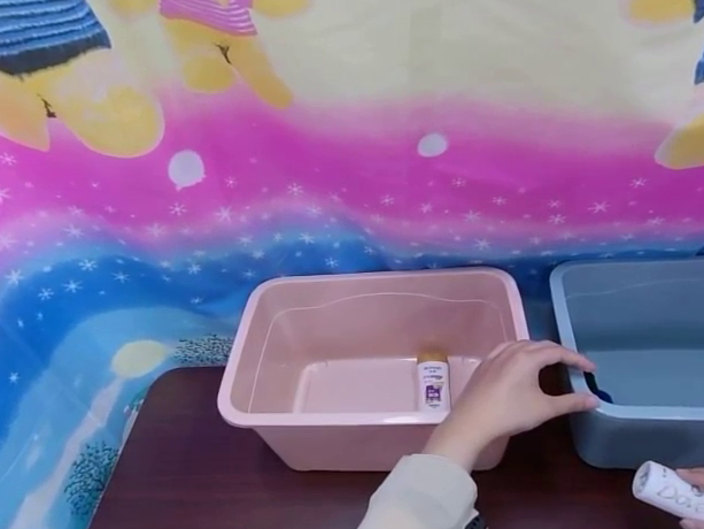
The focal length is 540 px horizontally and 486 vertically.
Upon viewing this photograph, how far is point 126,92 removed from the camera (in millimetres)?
465

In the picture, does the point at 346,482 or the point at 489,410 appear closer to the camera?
the point at 489,410

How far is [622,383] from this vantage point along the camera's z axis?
728mm

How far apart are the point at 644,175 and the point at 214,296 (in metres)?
0.489

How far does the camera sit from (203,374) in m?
0.796

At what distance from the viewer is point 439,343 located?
29.30 inches

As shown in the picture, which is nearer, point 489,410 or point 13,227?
point 489,410

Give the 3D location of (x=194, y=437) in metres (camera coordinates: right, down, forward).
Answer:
(-0.213, 0.261, 0.730)

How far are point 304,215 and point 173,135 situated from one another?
176 mm

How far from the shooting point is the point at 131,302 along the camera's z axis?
695mm

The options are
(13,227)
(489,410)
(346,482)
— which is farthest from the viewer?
(346,482)

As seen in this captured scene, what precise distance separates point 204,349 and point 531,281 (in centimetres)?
46.1

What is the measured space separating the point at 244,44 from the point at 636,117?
31.8cm

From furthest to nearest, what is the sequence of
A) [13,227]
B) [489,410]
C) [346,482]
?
[346,482], [13,227], [489,410]

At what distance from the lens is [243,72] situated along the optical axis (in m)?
0.471

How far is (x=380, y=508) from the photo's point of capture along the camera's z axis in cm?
38.7

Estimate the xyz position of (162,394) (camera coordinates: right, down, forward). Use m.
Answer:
(-0.273, 0.208, 0.780)

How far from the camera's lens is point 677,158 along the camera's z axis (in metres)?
0.447

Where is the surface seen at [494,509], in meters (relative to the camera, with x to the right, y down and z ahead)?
(0.159, 0.304, 0.589)

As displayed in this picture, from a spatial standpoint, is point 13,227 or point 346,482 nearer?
point 13,227

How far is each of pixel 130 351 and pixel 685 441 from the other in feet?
2.232

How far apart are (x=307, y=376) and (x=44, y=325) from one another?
1.080 feet

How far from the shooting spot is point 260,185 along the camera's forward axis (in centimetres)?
59.7
